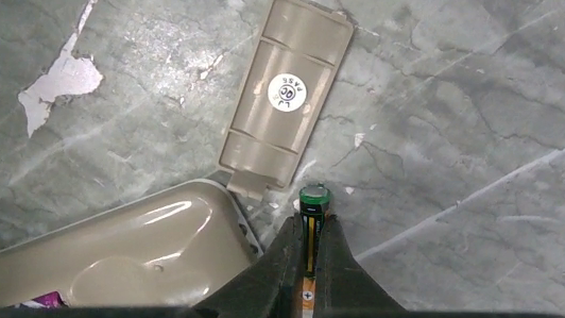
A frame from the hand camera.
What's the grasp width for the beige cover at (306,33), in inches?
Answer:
Best guess: 0.9 in.
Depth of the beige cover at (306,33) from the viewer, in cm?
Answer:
Close to 12.8 cm.
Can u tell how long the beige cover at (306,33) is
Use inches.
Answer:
I'd say 2.4 in.
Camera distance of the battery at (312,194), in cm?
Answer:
About 14.3 cm.
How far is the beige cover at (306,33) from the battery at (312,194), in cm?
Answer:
They're about 4.8 cm apart.
